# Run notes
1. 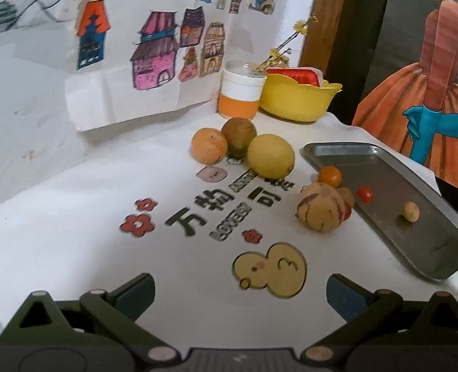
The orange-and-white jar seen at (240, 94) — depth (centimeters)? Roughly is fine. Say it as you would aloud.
forty-eight centimetres

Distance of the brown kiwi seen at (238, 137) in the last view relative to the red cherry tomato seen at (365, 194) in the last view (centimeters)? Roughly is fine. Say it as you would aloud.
eighteen centimetres

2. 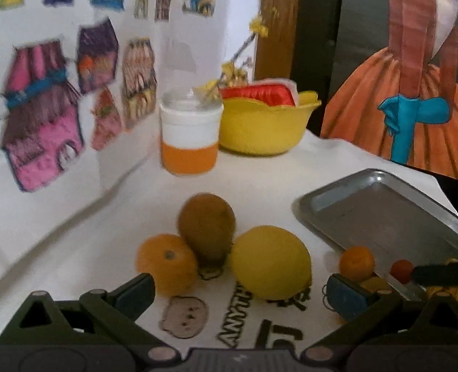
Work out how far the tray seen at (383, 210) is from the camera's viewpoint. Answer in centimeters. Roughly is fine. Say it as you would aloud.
thirty-two centimetres

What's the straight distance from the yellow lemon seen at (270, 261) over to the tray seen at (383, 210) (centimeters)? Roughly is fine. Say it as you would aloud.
twenty-three centimetres

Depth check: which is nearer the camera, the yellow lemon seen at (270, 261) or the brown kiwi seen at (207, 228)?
the yellow lemon

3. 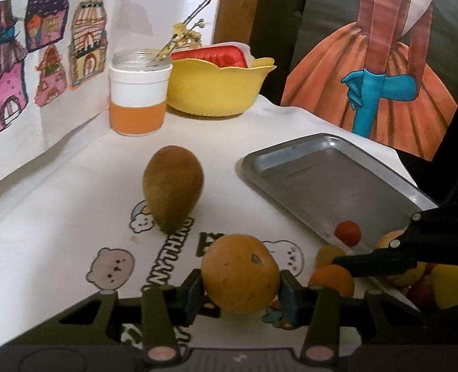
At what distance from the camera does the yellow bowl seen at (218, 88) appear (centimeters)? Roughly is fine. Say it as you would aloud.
thirty-seven centimetres

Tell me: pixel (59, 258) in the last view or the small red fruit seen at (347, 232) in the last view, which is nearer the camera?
pixel (59, 258) in the last view

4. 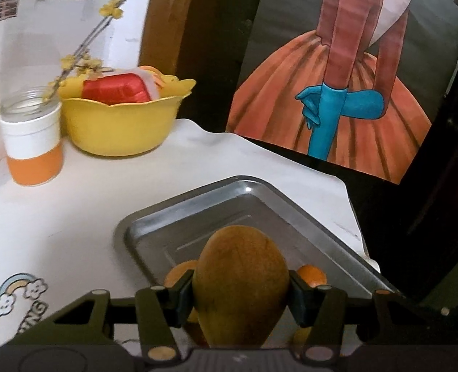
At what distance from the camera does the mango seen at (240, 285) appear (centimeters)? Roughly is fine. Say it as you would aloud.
eleven centimetres

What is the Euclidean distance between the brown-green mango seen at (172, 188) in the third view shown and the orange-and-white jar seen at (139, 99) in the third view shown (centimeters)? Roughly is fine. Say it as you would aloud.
eighteen centimetres

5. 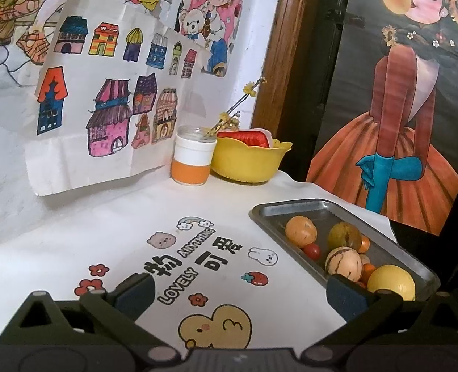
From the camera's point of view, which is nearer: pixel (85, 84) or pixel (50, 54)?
pixel (50, 54)

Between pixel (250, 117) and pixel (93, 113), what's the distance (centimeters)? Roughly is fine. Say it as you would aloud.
fifty centimetres

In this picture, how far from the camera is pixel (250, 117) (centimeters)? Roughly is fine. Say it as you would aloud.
seventy-five centimetres

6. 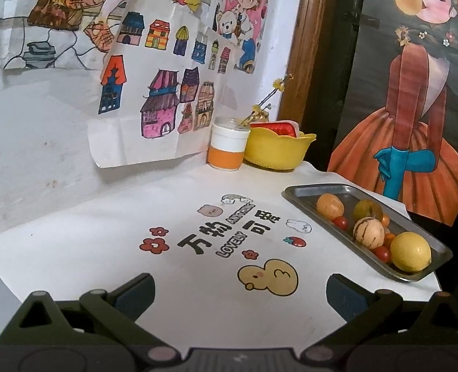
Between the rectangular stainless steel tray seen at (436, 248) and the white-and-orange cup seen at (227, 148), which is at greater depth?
the white-and-orange cup

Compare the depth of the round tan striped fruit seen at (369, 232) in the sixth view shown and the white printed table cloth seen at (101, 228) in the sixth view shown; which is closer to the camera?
the white printed table cloth

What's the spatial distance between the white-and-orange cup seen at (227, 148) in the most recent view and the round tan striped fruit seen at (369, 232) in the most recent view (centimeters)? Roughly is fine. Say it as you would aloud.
thirty-four centimetres

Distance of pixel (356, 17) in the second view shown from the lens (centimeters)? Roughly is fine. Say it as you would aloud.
fifty-eight centimetres

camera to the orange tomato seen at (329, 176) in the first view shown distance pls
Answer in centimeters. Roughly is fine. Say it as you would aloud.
thirty-three centimetres

